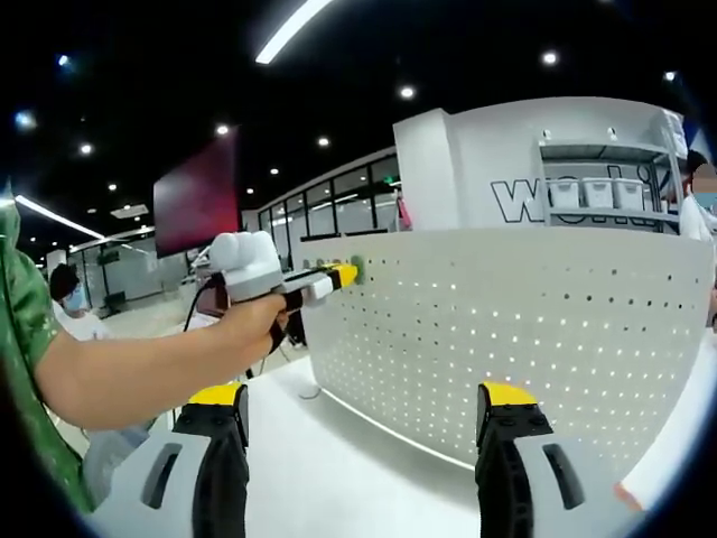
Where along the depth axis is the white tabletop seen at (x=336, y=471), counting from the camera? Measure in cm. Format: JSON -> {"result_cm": 30.3}
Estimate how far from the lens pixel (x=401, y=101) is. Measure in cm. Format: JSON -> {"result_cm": 247.3}
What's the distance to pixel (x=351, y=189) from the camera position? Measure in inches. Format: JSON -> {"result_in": 168.9}
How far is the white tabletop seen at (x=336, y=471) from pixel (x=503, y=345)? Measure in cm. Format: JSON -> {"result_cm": 33.6}
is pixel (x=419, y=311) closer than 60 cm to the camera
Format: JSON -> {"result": true}
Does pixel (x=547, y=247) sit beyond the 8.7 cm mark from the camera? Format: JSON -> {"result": true}
